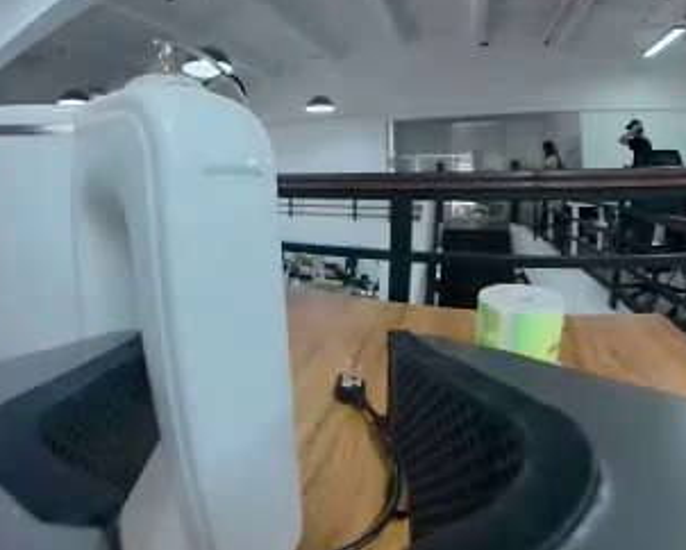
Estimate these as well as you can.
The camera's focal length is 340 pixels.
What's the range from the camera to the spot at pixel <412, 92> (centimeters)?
Depth: 543 cm.

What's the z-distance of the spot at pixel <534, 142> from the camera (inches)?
Roughly 210 in.

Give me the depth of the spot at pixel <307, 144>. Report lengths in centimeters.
The camera is 615 cm from the spot at pixel <307, 144>.

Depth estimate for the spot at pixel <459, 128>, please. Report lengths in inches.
Approximately 221 in.

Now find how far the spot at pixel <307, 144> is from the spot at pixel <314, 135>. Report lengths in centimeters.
Around 22 cm.

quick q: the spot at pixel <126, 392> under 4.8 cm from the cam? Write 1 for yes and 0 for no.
0

